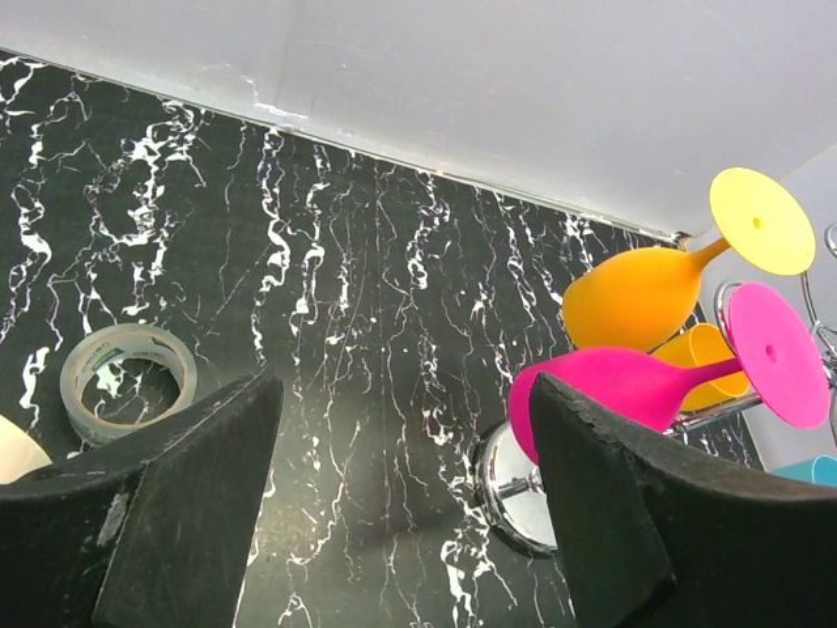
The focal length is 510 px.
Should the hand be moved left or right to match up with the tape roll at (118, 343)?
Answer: left
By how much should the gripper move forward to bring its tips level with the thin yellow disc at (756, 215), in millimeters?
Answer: 169 mm
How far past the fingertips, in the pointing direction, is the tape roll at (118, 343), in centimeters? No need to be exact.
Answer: 17 cm
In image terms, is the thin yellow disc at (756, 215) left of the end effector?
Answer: no
